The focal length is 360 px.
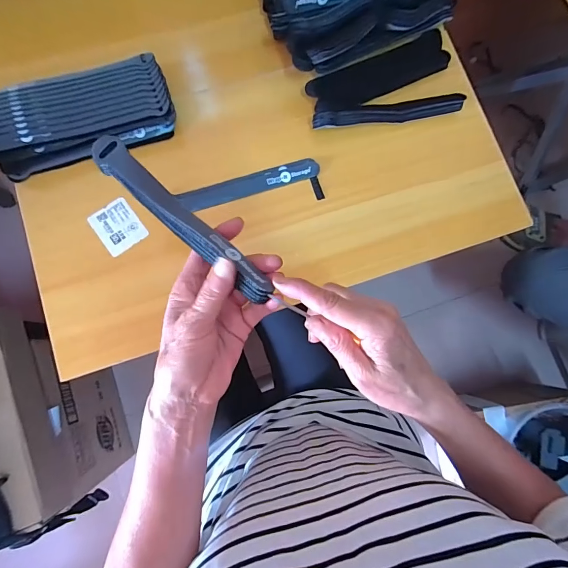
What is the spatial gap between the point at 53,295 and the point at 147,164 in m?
0.190

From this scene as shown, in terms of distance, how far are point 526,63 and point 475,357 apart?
846 millimetres

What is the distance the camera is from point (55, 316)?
1.359ft

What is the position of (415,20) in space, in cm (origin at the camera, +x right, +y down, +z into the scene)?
(16.1, -32.3, 44.5)

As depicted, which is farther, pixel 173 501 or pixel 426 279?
pixel 426 279

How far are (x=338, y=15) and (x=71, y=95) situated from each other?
317 mm

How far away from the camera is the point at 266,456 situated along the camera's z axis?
1.173 ft

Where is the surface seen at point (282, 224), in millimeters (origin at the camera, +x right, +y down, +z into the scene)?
(-2, -73, 444)

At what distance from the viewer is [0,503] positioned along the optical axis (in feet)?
1.609

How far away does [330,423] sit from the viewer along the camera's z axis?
0.423 meters

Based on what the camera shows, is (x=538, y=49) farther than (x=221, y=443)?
Yes

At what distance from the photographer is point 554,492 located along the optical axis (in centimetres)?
29.9

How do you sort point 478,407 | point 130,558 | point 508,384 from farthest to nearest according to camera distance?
point 508,384
point 478,407
point 130,558

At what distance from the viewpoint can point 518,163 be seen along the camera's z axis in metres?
1.047

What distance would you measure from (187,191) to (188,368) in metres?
0.266

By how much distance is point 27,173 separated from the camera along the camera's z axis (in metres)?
0.430

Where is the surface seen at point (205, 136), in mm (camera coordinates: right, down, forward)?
(-102, -191, 470)

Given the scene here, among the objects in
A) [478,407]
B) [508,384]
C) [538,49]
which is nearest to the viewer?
[478,407]

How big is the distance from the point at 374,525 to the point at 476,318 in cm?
85.9

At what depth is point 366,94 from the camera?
0.475 meters

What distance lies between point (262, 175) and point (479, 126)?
29.8 cm

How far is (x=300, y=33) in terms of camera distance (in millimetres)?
410
